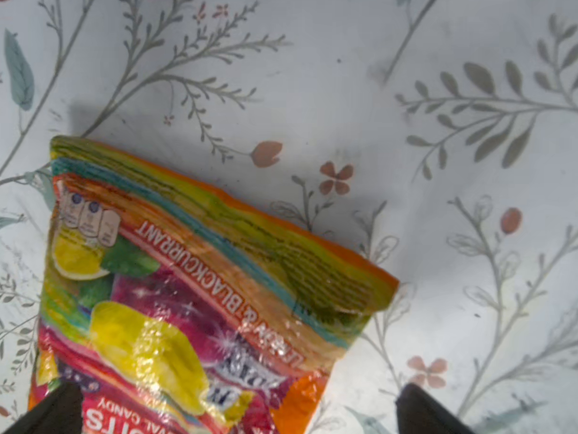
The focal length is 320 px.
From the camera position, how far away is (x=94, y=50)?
119mm

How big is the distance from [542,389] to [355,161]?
3.79 inches

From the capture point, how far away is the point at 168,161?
0.407 feet

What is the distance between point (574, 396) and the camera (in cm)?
12.2

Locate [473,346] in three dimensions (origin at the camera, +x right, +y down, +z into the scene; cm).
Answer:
(6.3, 4.3, 12.3)

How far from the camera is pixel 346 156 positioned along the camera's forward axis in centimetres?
11.6

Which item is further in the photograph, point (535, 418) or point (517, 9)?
point (535, 418)

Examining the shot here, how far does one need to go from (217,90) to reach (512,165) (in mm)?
100

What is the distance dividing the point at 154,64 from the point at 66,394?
0.107 m

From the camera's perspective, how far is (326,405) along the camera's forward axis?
13.7 centimetres

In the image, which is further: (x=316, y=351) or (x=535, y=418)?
(x=535, y=418)

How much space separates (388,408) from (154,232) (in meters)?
0.111

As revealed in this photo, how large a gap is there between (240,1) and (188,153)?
0.173ft

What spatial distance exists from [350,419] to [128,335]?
9.5cm

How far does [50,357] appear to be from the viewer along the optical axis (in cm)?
11.7

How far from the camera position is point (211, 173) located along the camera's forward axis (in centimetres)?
12.3

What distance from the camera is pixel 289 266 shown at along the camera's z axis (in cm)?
10.0

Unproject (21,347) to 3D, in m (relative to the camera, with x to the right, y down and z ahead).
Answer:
(-0.148, 0.068, 0.156)

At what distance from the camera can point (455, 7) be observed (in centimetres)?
10.4

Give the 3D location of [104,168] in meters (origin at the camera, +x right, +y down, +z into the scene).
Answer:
(-0.068, -0.017, 0.109)
